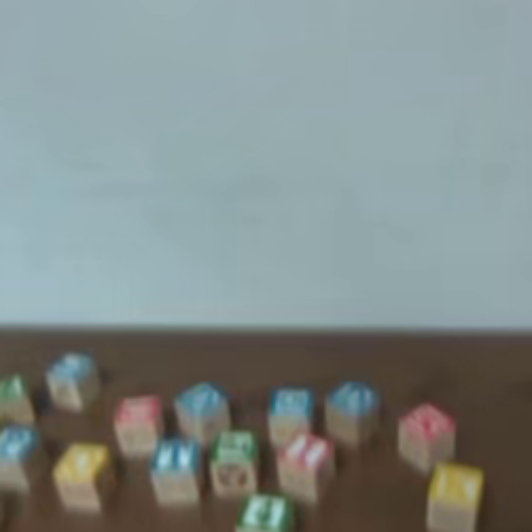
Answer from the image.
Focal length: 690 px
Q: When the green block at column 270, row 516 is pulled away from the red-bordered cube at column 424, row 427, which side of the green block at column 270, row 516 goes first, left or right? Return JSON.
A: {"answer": "left"}
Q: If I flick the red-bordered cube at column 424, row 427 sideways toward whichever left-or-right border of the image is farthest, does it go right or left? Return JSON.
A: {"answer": "left"}
